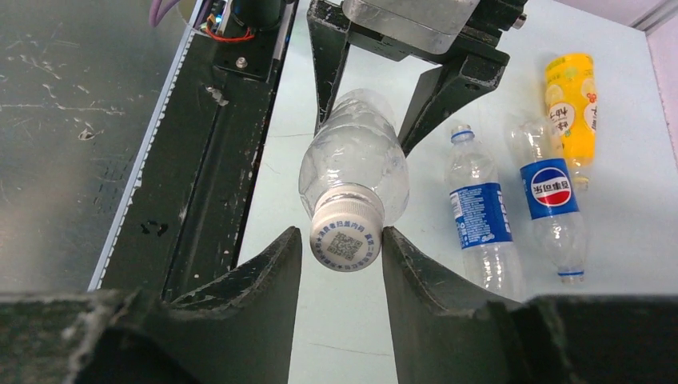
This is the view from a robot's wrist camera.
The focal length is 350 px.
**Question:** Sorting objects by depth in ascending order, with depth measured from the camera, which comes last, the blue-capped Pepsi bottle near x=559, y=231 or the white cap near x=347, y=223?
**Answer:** the blue-capped Pepsi bottle

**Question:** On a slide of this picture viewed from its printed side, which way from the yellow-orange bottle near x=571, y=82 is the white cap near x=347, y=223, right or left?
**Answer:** left

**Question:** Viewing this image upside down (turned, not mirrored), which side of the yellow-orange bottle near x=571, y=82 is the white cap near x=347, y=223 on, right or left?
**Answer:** right

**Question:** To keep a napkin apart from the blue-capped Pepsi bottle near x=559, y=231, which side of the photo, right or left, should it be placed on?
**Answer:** left

